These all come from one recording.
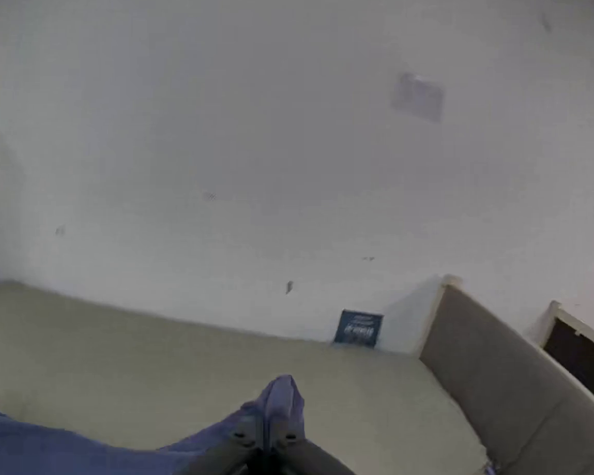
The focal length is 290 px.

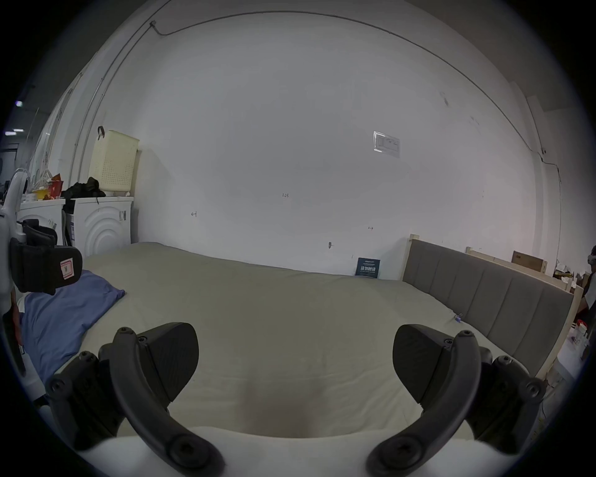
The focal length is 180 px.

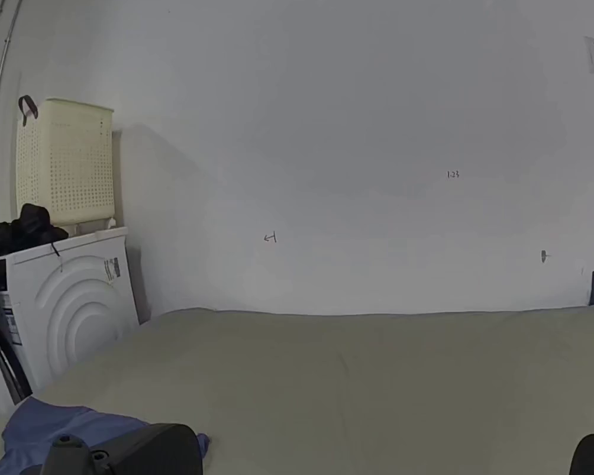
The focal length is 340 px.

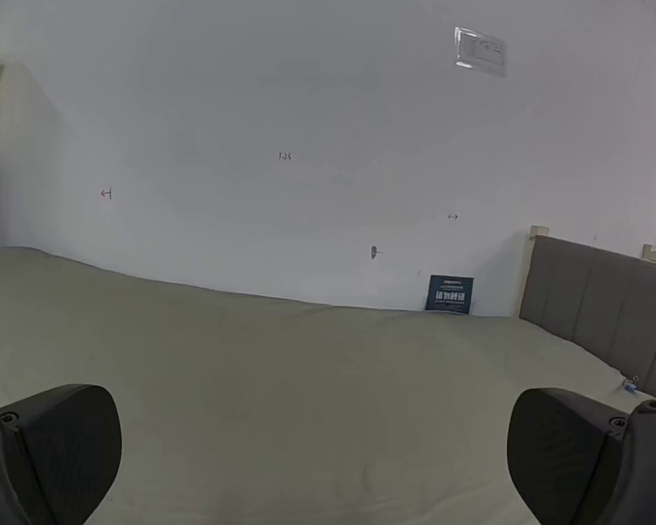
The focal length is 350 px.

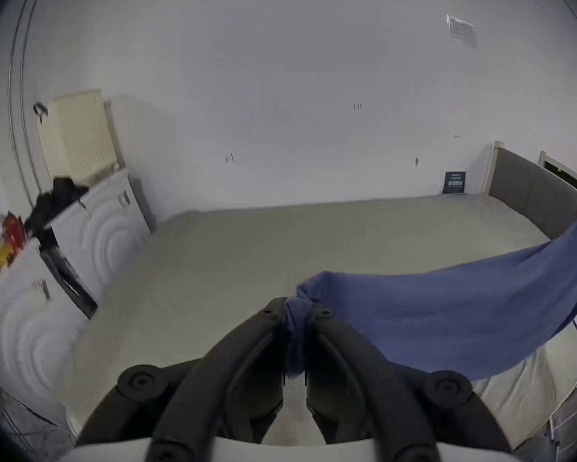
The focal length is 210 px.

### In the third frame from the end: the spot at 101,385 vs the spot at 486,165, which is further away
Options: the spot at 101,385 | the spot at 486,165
the spot at 486,165

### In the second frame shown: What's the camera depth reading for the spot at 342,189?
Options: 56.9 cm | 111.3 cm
111.3 cm

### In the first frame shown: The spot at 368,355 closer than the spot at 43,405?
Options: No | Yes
No

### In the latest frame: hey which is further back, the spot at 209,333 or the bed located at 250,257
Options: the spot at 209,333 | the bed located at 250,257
the bed located at 250,257

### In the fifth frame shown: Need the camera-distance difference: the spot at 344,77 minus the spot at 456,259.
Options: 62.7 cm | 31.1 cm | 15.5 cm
15.5 cm

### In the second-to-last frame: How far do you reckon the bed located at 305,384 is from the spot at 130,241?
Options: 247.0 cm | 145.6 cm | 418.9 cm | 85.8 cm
85.8 cm

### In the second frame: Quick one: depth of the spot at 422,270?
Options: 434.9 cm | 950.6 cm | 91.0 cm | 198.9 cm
91.0 cm

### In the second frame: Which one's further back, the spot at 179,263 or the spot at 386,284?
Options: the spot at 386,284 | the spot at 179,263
the spot at 386,284

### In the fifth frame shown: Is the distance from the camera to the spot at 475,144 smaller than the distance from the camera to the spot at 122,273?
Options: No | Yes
No

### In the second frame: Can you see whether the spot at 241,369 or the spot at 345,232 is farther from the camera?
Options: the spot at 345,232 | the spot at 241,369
the spot at 345,232

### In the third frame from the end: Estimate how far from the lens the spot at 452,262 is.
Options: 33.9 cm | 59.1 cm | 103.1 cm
103.1 cm

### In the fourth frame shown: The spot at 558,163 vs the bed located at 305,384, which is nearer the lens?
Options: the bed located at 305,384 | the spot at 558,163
the bed located at 305,384

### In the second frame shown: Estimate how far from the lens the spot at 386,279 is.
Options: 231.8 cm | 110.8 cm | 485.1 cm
110.8 cm

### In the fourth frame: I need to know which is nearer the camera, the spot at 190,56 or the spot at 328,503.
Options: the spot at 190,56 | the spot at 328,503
the spot at 328,503

